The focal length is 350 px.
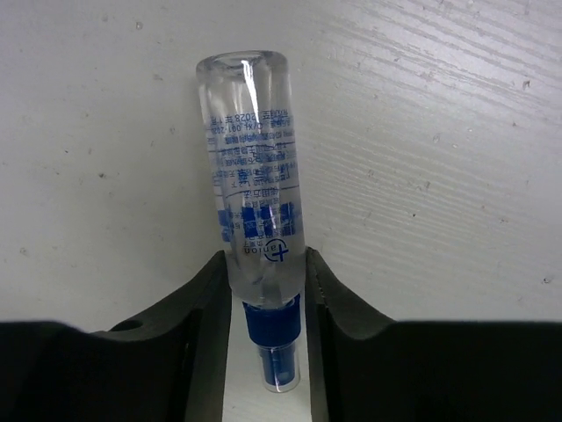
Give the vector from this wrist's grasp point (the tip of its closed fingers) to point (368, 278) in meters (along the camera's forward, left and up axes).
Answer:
(0.004, -0.043, -0.009)

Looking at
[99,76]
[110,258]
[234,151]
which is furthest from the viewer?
[110,258]

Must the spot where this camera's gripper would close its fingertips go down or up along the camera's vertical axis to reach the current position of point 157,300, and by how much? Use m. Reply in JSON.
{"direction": "down", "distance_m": 0.021}

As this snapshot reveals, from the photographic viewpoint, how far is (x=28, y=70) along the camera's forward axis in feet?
0.453

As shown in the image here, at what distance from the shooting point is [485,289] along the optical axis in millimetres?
151

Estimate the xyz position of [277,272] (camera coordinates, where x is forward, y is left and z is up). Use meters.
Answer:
(0.125, 0.002, -0.021)

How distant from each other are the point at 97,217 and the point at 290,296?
9.3 cm

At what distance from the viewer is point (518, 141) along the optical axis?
135 millimetres

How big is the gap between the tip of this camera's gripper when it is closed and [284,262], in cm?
2.5

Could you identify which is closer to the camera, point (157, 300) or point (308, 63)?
point (308, 63)

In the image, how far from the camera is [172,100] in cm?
13.8

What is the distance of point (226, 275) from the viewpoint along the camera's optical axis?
0.111m

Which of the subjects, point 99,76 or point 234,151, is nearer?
point 234,151

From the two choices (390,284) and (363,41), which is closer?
(363,41)

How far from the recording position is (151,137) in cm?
14.2

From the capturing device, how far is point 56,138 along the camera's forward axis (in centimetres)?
14.5

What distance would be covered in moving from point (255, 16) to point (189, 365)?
0.121m

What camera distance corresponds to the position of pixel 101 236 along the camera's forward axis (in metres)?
0.155

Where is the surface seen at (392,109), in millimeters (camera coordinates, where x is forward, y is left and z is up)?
(134, -43, 40)

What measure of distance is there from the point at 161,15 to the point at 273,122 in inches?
2.49

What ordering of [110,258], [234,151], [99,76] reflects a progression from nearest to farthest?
[234,151] < [99,76] < [110,258]

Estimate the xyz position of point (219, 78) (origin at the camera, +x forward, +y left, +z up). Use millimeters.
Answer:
(114, 21, 44)

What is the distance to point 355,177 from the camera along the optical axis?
14.2 cm

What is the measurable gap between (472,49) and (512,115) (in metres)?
0.030

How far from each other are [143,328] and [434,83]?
0.420 ft

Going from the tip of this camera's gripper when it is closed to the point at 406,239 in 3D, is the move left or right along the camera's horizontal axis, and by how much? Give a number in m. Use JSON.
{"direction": "right", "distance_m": 0.058}

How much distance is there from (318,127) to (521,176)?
0.276ft
